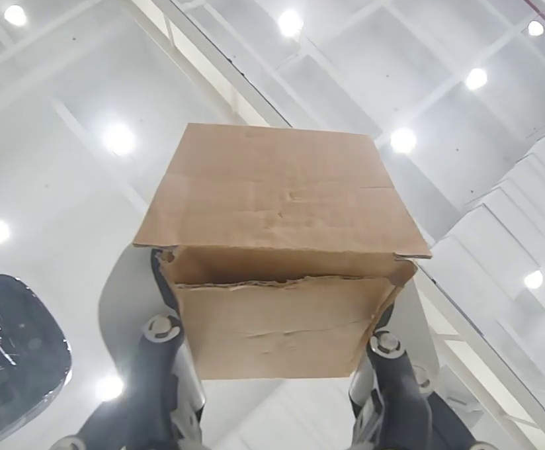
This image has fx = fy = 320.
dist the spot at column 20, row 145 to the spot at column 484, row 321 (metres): 9.23
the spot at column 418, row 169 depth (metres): 5.71
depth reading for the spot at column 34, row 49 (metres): 6.14
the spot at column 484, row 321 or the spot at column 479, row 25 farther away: spot at column 479, row 25
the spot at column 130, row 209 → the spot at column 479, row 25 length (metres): 7.67
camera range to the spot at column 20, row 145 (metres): 6.04
